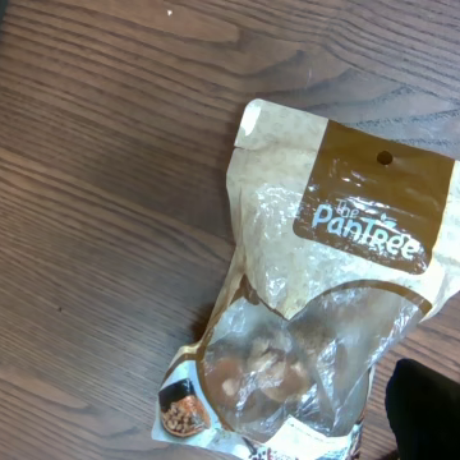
### Along the approach axis only, how far from the fingertips to the brown Pantree snack pouch in m?
0.122 m

### Align with the brown Pantree snack pouch: left or right?
right

